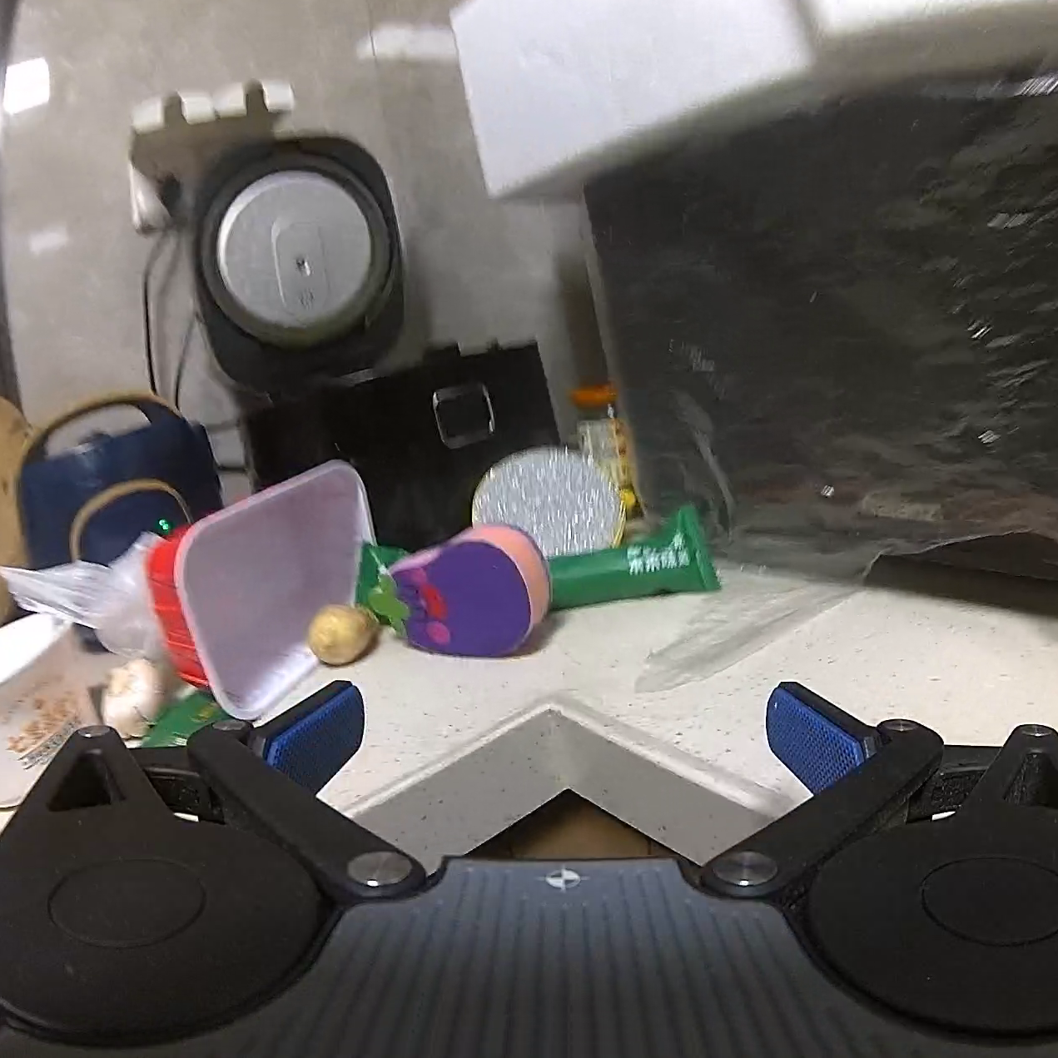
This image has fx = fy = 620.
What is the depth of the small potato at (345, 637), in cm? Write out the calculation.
Real span ~ 3.8 cm
Endpoints: (322, 610), (362, 657)
Span in the image = sqrt((362 - 322)**2 + (657 - 610)**2) = 62 px
Distance = focal length * real span / span in the image = 620 * 3.8 / 62 = 38.0 cm
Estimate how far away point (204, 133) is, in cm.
53.4
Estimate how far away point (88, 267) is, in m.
0.528
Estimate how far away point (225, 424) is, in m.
0.676
